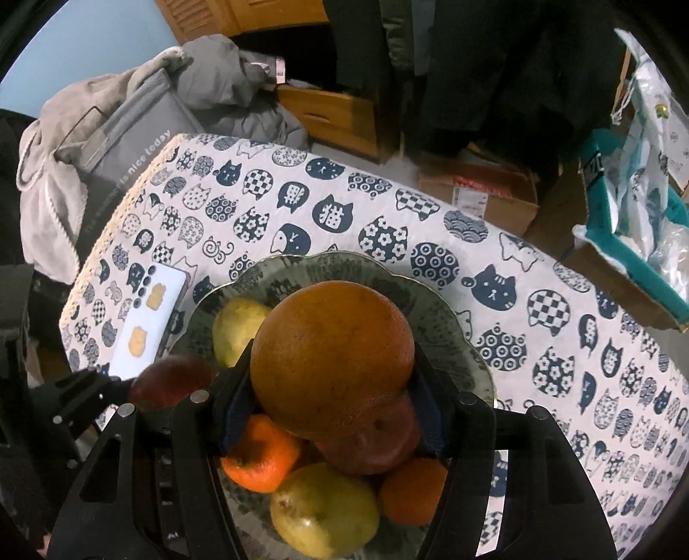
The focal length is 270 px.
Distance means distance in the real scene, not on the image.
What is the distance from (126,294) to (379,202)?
32.9 cm

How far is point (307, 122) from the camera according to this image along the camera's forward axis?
69.9 centimetres

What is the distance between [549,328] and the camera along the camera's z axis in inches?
6.06

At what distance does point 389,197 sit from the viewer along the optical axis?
225 millimetres

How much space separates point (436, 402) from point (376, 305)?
3.8 cm

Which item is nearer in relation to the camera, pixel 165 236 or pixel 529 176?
pixel 165 236

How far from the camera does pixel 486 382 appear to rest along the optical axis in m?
0.129

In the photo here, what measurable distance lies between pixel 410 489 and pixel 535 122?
512mm

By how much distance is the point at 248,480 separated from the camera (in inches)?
5.24

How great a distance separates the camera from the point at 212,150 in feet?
1.003

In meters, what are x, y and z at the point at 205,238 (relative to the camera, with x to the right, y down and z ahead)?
(-0.145, -0.046, 0.274)

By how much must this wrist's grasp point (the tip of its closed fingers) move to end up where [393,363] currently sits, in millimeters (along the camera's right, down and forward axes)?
(19, -8, -46)

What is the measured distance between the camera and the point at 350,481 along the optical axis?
120mm

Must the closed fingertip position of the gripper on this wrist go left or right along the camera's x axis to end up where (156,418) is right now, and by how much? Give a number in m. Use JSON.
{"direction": "left", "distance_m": 0.057}

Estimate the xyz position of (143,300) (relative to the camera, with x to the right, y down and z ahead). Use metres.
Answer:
(-0.224, 0.025, 0.255)

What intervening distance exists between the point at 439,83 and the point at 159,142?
452mm

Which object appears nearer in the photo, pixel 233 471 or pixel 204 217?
pixel 233 471

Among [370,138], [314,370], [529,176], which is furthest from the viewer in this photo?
[370,138]

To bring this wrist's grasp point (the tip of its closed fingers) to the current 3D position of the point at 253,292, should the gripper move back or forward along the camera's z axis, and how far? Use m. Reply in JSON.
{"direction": "forward", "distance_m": 0.071}

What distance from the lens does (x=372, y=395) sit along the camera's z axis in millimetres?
80

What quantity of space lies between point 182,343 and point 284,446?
0.374ft

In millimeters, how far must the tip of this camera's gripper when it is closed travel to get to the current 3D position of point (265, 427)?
83

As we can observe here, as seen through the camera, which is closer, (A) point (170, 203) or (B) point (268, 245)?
(B) point (268, 245)

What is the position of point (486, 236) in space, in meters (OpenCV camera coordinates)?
(0.128, -0.035, 0.194)

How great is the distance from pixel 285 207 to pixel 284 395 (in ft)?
0.685

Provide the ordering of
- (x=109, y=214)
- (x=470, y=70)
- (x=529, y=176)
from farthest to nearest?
(x=529, y=176) > (x=109, y=214) > (x=470, y=70)

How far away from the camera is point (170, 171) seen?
0.320 meters
